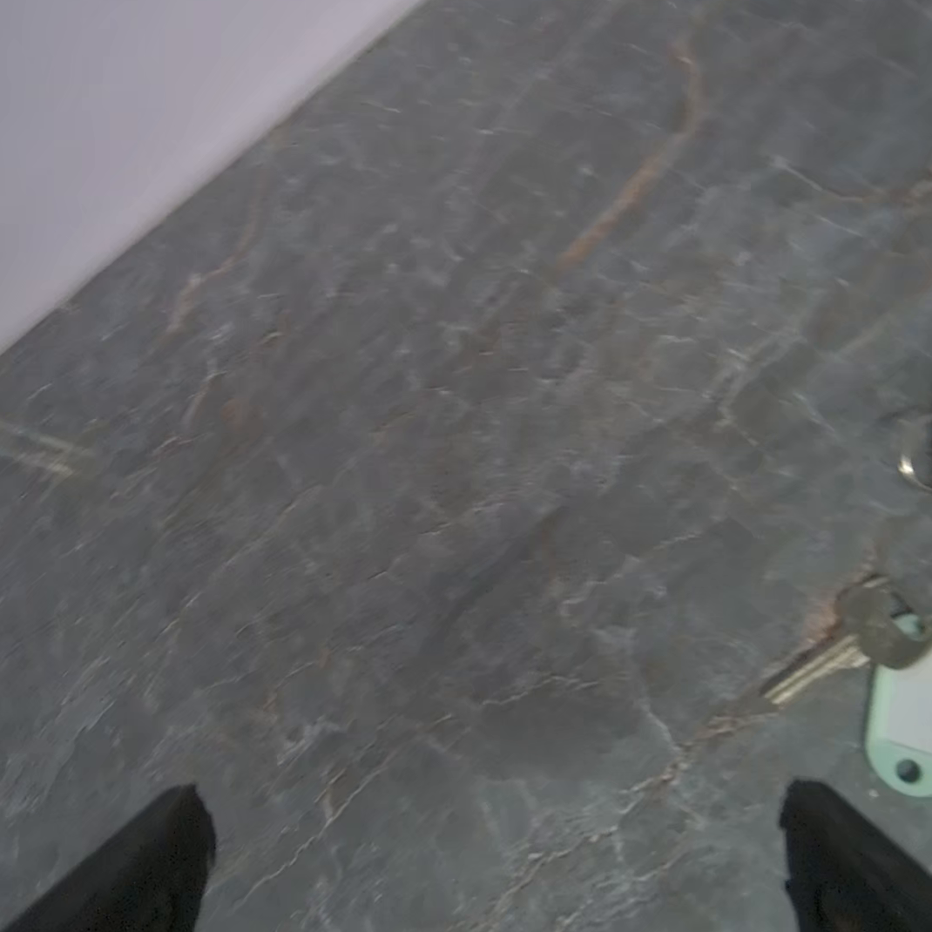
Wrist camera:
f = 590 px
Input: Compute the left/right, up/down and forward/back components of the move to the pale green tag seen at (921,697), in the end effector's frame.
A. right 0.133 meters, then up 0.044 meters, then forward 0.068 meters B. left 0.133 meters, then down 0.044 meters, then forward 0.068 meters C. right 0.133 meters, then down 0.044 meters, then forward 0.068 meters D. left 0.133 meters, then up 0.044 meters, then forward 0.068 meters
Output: C.
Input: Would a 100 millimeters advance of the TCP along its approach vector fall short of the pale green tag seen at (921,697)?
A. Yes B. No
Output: B.
